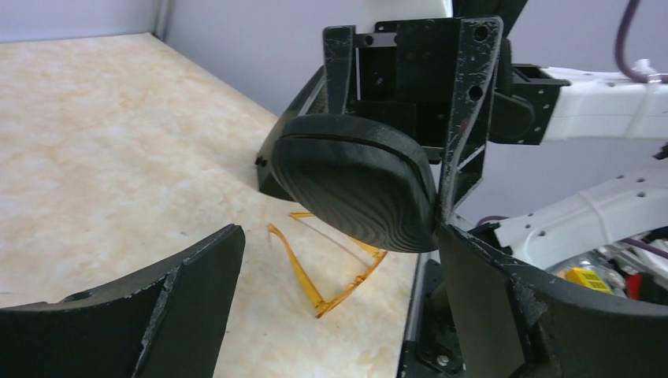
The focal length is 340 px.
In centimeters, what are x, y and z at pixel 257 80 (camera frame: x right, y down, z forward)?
(-18.5, -24.3, 76.3)

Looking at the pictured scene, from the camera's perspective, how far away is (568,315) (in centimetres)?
6.4

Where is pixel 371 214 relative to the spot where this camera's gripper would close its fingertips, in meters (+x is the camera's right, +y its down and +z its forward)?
(0.013, -0.009, -0.010)

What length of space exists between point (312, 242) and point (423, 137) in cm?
29.1

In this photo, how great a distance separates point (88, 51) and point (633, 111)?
0.758 m

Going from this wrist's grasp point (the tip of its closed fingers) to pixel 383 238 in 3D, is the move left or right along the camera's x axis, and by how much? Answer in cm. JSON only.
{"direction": "right", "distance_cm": 2.1}

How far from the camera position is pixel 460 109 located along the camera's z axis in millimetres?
190

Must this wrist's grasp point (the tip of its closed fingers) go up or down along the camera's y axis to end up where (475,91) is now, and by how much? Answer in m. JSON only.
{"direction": "up", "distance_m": 0.074}

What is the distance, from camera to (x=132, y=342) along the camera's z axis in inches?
2.78

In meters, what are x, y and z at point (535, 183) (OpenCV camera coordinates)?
(0.397, -0.012, 0.687)

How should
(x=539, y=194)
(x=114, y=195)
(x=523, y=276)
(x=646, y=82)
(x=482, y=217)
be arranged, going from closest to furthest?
(x=523, y=276) → (x=646, y=82) → (x=114, y=195) → (x=539, y=194) → (x=482, y=217)

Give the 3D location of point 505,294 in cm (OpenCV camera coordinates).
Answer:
(4.3, 2.7, 8.8)

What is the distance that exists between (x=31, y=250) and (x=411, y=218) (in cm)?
36.0

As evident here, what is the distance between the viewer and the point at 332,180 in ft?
0.405

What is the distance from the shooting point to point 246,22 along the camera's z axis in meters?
0.712

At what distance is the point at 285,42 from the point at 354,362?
610 millimetres

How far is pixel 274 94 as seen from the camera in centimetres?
76.6

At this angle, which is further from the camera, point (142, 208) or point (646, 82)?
point (142, 208)

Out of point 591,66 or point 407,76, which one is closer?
point 407,76

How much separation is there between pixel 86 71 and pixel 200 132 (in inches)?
7.79

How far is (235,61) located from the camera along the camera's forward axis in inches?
29.80

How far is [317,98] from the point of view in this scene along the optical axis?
47.1cm

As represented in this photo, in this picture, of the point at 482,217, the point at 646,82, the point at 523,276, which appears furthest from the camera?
the point at 482,217

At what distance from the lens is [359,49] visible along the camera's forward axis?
0.769 feet

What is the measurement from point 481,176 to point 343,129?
142mm

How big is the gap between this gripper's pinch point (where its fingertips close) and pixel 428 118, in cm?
12.9
